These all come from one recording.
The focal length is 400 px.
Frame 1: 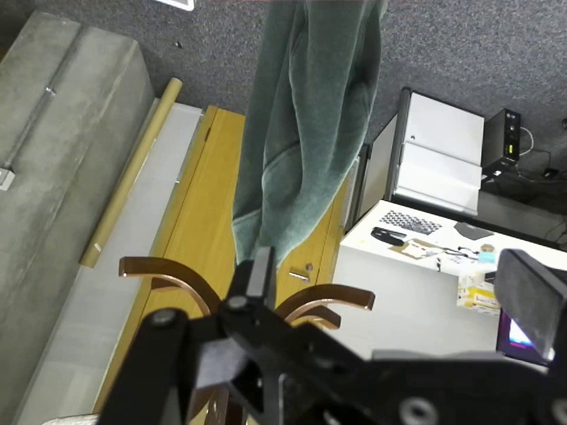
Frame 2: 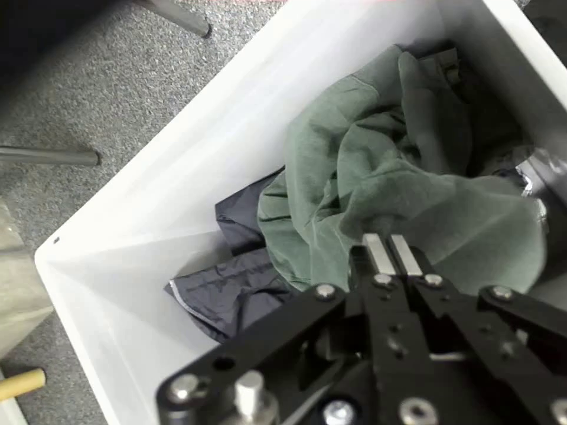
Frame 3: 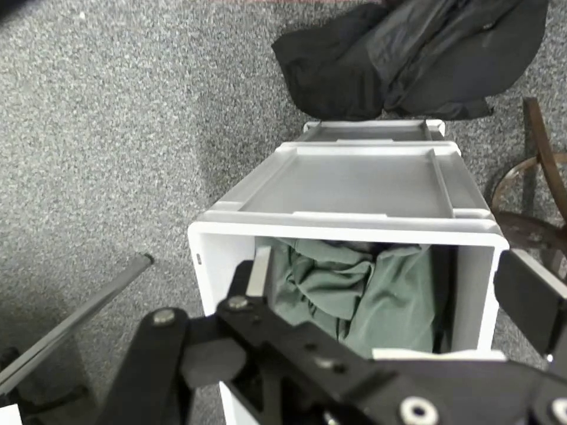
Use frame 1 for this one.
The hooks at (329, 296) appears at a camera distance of 0.4 m.
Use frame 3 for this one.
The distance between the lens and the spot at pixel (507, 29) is 0.8 m.
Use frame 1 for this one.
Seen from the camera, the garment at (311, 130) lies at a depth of 0.3 m.
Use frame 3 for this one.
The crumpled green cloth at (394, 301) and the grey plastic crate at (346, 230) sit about 0.2 m from each other.
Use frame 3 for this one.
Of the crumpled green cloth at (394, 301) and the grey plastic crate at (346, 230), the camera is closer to the grey plastic crate.
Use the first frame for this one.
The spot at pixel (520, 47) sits 1.7 m from the camera.
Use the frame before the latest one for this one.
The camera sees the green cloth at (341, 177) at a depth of 0.4 m.
